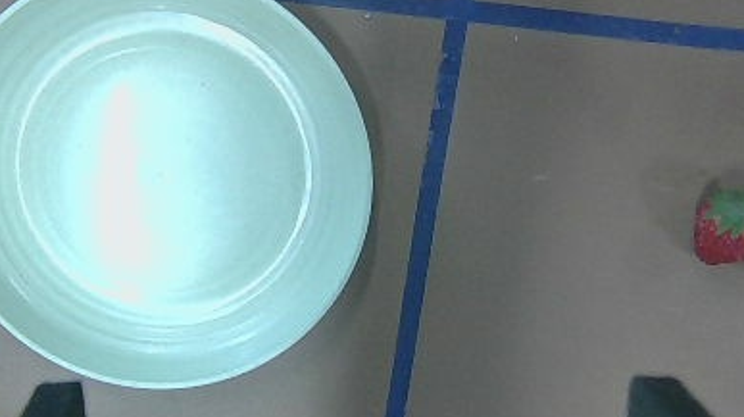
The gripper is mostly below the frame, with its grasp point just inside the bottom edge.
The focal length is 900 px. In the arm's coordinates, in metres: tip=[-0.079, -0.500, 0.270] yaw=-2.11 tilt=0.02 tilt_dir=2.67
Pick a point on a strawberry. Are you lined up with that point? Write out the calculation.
Strawberry: at (733, 218)
Where the gripper would land: (327, 141)
Offset right in the picture ≈ 0.182 m
Offset up in the picture ≈ -0.036 m
Picture right, in the arm's axes = (cos(yaw), sin(yaw)) = (cos(-2.11), sin(-2.11)) = (-0.513, -0.858)
Picture up, in the arm's axes = (-sin(yaw), cos(yaw)) = (0.858, -0.513)
Move = offset right × picture right + offset up × picture up = 0.182 × (-0.513, -0.858) + (-0.036) × (0.858, -0.513) = (-0.124, -0.138) m
Target = tip + move = (-0.079, -0.500) + (-0.124, -0.138) = (-0.203, -0.638) m
Distance to move = √((-0.124)² + (-0.138)²) = 0.186 m
Lined up (within 0.02 m)? 0.186 ≥ 0.02, so no
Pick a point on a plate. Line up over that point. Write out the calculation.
Plate: at (152, 164)
Where the gripper would land: (327, 141)
Offset right in the picture ≈ -0.081 m
Offset up in the picture ≈ -0.010 m
Picture right, in the arm's axes = (cos(yaw), sin(yaw)) = (cos(-2.11), sin(-2.11)) = (-0.513, -0.858)
Picture up, in the arm's axes = (-sin(yaw), cos(yaw)) = (0.858, -0.513)
Move = offset right × picture right + offset up × picture up = -0.081 × (-0.513, -0.858) + (-0.010) × (0.858, -0.513) = (0.033, 0.075) m
Target = tip + move = (-0.079, -0.500) + (0.033, 0.075) = (-0.046, -0.425) m
Distance to move = √(0.033² + 0.075²) = 0.082 m
Lined up before the move (within 0.02 m)? 0.082 ≥ 0.02, so no
